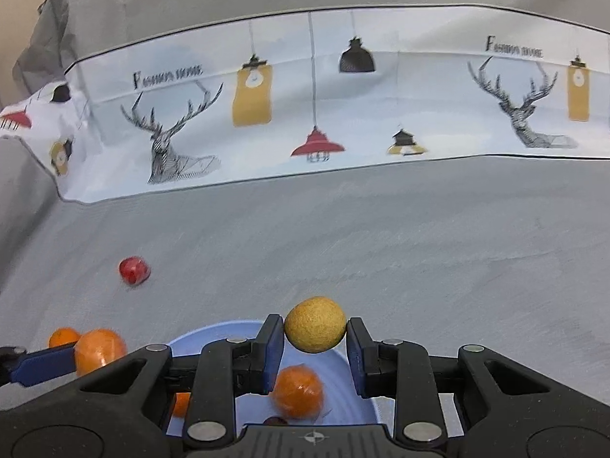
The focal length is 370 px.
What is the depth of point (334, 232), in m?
0.406
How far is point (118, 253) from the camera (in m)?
0.409
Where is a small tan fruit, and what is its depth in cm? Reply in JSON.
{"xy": [315, 324], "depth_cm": 13.5}
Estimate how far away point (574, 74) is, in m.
0.523
